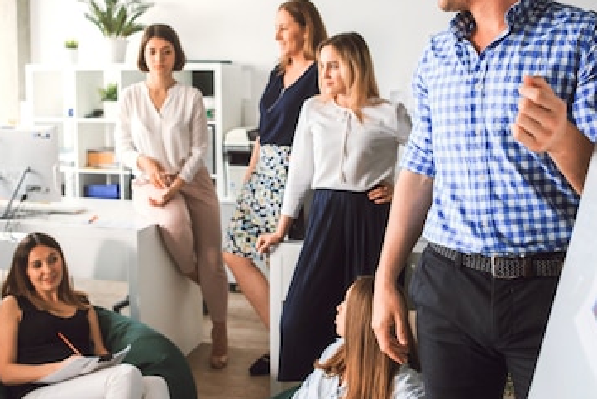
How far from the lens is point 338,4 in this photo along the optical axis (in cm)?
487

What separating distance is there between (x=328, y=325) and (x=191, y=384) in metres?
0.56

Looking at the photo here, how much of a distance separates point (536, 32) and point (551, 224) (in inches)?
13.0

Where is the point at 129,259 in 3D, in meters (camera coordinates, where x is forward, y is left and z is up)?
(3.27, 0.74, -0.26)

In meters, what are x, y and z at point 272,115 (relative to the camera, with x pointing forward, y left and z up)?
(3.25, 0.12, 0.37)

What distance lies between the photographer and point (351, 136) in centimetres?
278

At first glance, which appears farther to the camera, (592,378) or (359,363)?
(359,363)

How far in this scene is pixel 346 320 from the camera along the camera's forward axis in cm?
223

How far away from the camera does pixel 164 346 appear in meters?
2.80

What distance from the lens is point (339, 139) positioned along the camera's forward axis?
2.80 m

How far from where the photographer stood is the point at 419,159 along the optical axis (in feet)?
4.90

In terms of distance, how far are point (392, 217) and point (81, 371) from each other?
4.70ft

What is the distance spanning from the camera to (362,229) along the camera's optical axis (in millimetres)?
2801

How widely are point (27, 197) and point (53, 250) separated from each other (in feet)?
2.72

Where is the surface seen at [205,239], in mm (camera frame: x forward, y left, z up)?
(3594, 448, -189)

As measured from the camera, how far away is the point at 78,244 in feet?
11.0

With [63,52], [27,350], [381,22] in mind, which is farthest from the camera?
[63,52]

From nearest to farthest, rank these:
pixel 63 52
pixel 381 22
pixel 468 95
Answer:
pixel 468 95, pixel 381 22, pixel 63 52

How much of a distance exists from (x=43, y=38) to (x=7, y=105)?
59 centimetres

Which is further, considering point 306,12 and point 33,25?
point 33,25

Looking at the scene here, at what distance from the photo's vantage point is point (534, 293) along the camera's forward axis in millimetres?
1243

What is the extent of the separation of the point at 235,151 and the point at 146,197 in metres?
1.43

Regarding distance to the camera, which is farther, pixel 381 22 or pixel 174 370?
pixel 381 22
